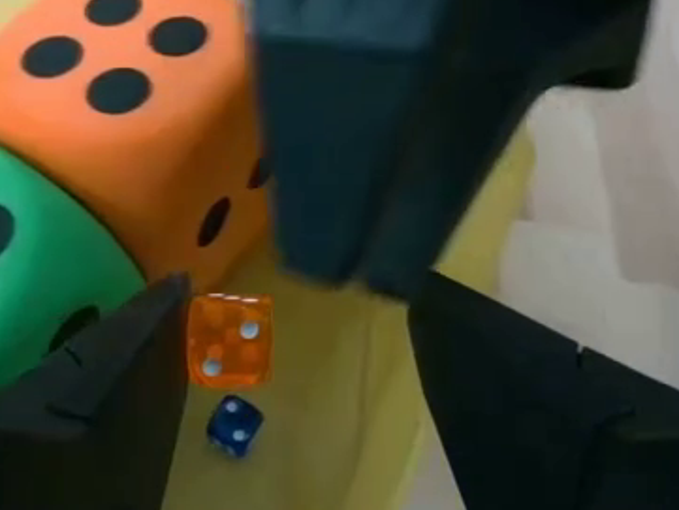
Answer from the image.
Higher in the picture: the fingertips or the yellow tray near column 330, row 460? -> the fingertips
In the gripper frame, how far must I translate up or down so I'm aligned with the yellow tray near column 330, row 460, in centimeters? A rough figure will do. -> down by 8 cm
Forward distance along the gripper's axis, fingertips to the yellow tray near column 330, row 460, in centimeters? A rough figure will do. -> 5 cm
